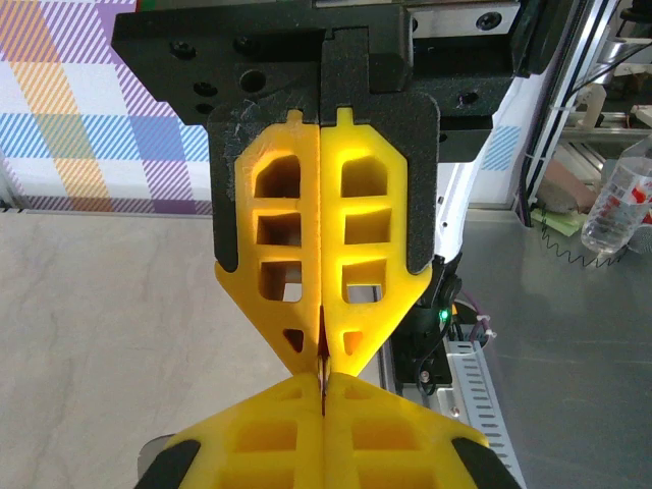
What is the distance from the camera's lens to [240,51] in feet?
0.311

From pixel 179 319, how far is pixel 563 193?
71.9cm

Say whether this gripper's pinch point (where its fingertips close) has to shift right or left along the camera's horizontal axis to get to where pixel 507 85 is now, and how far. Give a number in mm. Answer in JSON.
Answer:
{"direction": "right", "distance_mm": 51}

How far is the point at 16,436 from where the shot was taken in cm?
43.3

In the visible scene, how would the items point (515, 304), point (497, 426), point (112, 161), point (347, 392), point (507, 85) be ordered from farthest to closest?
point (112, 161) → point (515, 304) → point (497, 426) → point (507, 85) → point (347, 392)

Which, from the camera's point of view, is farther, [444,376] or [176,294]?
[176,294]

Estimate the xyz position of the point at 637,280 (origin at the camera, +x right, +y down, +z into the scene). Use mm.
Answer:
(510, 56, 637)

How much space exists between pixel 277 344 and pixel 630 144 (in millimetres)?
1304

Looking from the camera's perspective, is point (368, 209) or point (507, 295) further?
point (507, 295)

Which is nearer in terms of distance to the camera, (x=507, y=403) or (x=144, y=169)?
(x=507, y=403)

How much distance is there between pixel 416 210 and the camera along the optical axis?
8.7 centimetres

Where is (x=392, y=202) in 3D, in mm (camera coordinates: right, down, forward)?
(16, -10, 88)

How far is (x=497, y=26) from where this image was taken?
98 mm

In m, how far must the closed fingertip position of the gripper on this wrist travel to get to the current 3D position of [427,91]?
0.086

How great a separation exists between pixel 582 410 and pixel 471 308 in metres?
0.178

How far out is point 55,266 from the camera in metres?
0.644

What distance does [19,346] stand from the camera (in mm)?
522

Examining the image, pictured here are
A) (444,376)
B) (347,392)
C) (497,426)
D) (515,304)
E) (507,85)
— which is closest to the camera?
(347,392)

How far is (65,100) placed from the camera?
70.3cm

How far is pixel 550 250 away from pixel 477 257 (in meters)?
0.137

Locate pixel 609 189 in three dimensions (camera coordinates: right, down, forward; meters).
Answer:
(0.463, -0.089, 0.633)

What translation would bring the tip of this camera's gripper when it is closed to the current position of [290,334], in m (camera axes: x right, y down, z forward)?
(-0.008, -0.014, 0.002)

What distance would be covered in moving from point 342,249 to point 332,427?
37 mm

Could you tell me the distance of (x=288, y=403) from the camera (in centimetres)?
7.6

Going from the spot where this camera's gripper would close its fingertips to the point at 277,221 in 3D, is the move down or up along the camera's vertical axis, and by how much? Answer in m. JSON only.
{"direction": "up", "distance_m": 0.041}

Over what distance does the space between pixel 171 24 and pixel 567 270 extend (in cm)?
72.1

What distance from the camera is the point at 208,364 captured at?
50.8 cm
